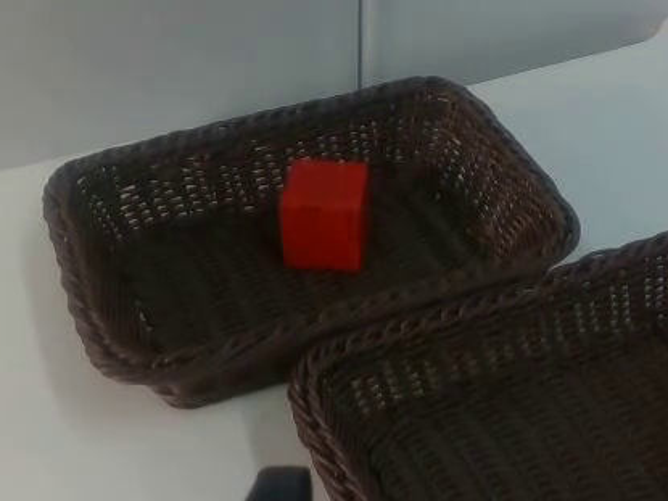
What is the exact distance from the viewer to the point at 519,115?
76.0 centimetres

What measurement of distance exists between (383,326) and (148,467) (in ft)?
0.49

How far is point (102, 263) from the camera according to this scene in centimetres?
58.3

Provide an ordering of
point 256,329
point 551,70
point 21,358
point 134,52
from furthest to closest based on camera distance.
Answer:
point 551,70, point 134,52, point 21,358, point 256,329

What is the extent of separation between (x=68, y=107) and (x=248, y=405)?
10.43 inches

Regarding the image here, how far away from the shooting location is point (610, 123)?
2.465 ft

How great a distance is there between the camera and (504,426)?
21.25 inches

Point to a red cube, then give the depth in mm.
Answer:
(322, 216), 580 mm

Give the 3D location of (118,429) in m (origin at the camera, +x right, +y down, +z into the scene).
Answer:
(-0.121, 0.100, 0.553)

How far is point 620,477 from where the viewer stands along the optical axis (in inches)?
20.31

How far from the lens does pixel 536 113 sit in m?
0.76

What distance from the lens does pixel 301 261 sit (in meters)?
0.61

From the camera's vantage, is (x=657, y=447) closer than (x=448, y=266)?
Yes

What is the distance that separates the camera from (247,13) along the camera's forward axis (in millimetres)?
695

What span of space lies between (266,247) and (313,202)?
2.58 inches

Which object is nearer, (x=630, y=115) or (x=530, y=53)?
(x=630, y=115)

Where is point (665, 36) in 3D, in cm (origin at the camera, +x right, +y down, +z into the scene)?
(27.9, -18.0, 83.6)

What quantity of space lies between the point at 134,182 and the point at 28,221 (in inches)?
3.98
